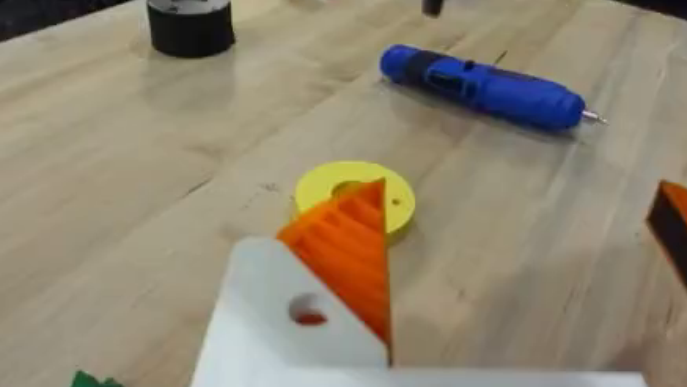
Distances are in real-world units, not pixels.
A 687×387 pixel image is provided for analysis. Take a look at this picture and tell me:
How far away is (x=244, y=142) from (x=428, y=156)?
0.160m

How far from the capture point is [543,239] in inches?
16.75

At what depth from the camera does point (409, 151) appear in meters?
0.503

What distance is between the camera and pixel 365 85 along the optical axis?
59.3cm

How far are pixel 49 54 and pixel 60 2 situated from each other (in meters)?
2.701

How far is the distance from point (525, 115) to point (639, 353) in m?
0.255

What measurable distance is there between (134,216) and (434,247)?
214mm

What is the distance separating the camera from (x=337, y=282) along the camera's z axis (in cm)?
15.7

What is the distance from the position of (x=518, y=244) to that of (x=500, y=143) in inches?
5.40

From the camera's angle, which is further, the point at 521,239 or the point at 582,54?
the point at 582,54

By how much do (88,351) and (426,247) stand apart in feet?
0.722

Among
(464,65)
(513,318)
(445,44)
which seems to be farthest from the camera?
(445,44)

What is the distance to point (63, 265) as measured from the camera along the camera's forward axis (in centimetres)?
37.8

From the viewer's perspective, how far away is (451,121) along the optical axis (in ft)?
1.803

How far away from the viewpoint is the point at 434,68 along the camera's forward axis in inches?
22.13

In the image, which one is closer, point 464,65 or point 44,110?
point 44,110

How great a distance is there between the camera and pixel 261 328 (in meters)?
0.134

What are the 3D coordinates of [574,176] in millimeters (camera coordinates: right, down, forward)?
(204, -14, 491)

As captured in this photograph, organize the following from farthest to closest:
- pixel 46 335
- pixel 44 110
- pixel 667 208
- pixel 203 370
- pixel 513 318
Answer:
1. pixel 44 110
2. pixel 513 318
3. pixel 46 335
4. pixel 667 208
5. pixel 203 370

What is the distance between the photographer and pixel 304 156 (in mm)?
488

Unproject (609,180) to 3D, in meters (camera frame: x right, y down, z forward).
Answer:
(0.236, -0.012, 0.492)

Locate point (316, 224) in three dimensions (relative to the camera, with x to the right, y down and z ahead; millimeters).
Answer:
(-8, 9, 172)

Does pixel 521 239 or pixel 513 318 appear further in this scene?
pixel 521 239
